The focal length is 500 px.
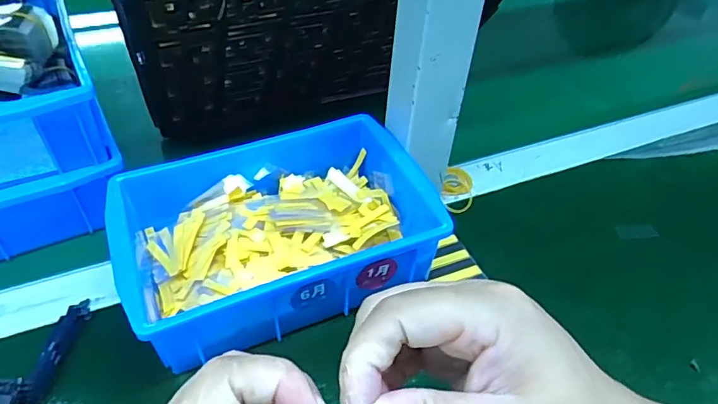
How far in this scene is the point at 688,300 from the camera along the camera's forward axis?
36.9 centimetres

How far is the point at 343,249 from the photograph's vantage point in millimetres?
353

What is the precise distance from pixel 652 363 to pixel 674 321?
4.8cm

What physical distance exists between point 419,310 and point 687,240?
0.347m

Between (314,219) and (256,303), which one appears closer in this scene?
(256,303)

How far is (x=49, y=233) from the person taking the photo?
14.51 inches

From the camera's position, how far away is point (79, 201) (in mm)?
366

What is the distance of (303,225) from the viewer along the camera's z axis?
0.356 metres

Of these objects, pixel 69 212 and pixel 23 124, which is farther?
pixel 69 212

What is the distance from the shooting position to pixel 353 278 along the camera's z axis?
0.315 m

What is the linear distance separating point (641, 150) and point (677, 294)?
182 mm

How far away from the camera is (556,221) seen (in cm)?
41.5

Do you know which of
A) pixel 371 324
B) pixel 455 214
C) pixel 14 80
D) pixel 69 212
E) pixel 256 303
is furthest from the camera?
pixel 455 214

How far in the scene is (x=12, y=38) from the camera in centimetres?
34.1

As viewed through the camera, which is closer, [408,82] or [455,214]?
[408,82]

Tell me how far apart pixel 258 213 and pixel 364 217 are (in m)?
0.078

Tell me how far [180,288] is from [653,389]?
0.307 metres

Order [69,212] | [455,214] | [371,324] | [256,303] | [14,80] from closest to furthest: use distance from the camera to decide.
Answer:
1. [371,324]
2. [256,303]
3. [14,80]
4. [69,212]
5. [455,214]

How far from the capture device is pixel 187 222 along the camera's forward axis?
1.166ft

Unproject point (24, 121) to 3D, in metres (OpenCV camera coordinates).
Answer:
(-0.208, -0.050, 0.312)

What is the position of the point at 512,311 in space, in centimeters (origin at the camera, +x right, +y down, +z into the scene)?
(5.2, 3.7, 17.0)

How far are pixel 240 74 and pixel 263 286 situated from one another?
20.5 cm

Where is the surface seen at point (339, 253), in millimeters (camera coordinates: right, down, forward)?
(-13, 36, 351)
